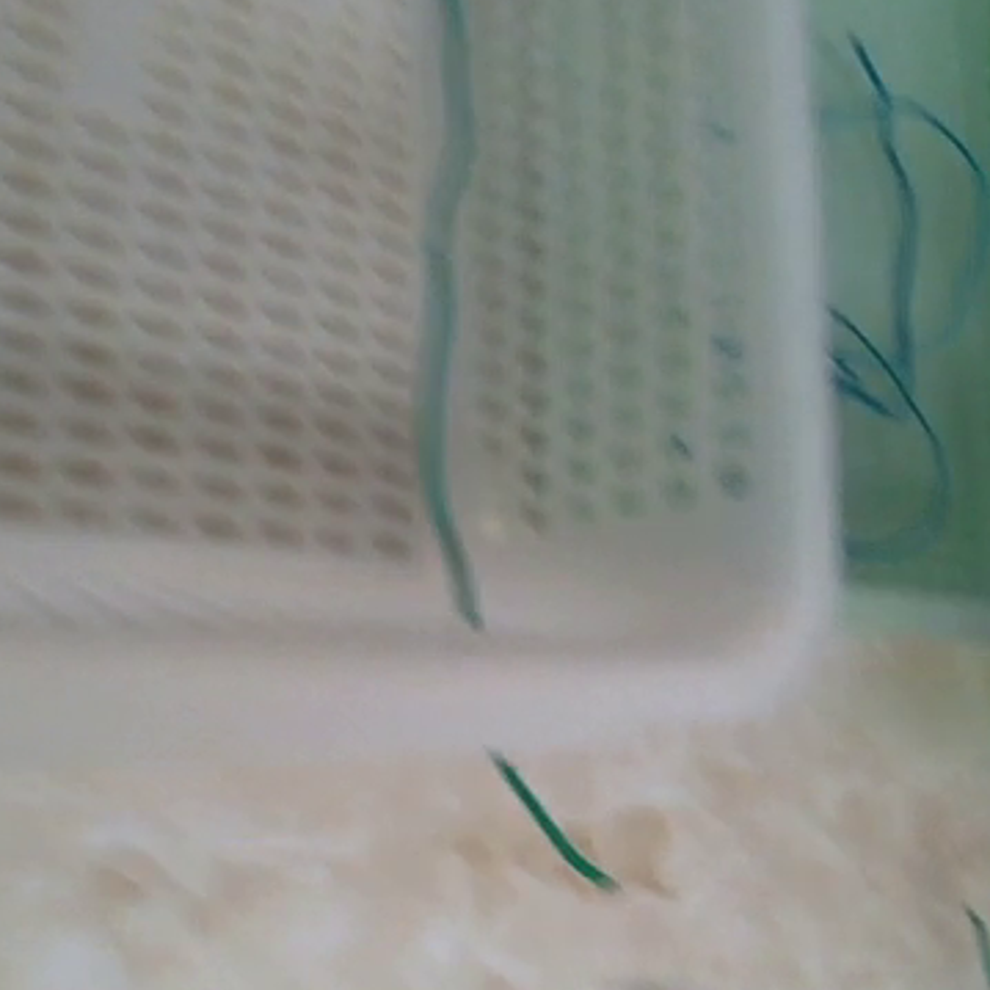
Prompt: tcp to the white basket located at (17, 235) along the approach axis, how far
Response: 18.4 cm from the fingertips.

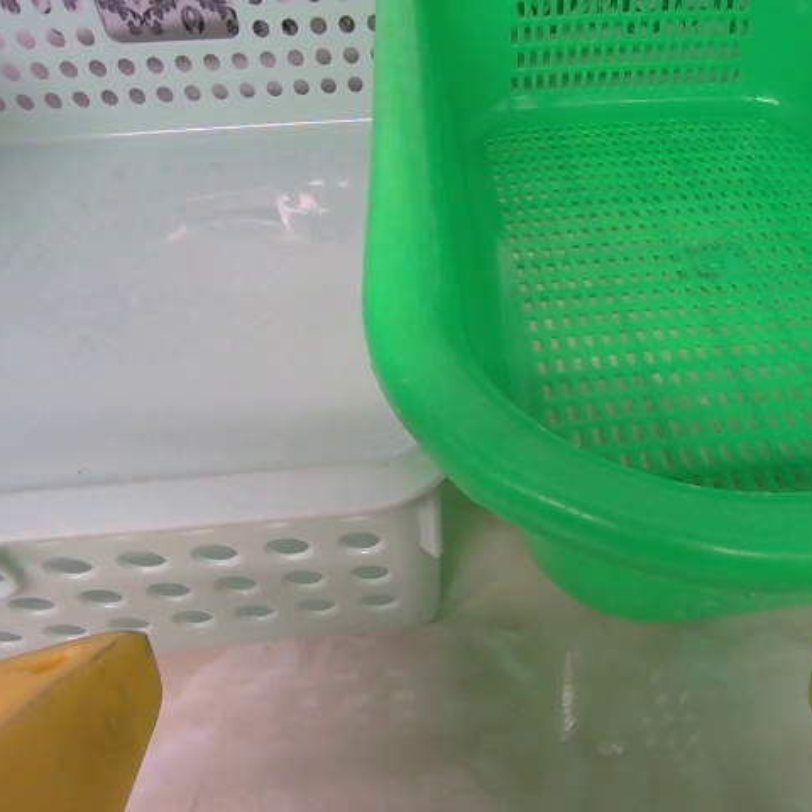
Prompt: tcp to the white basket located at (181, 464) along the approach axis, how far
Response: 11.8 cm from the fingertips.

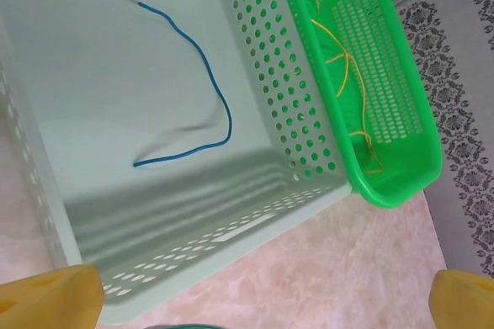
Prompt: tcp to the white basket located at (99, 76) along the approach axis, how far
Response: 19.7 cm from the fingertips.

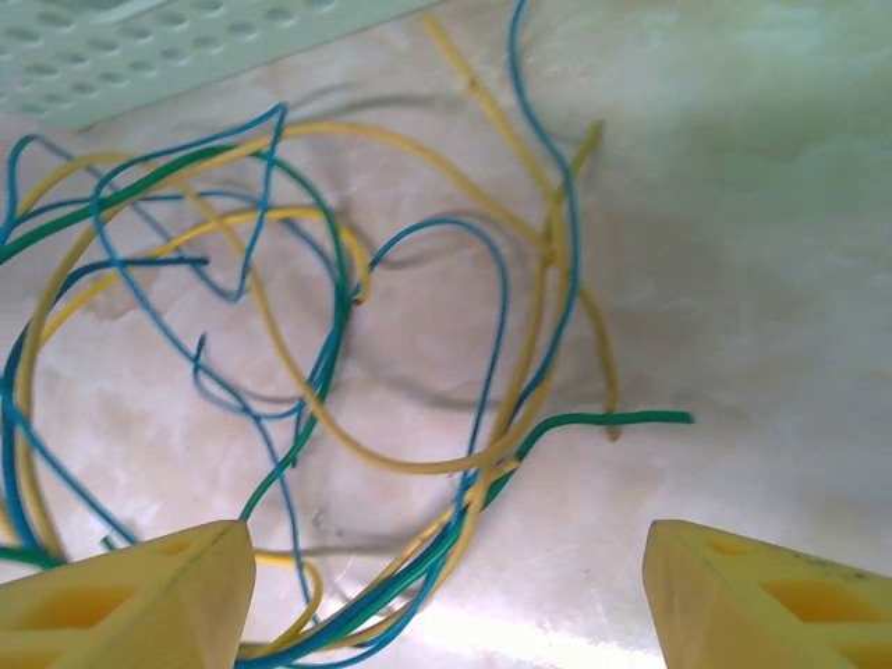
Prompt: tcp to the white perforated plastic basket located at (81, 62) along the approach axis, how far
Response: 14.1 cm from the fingertips.

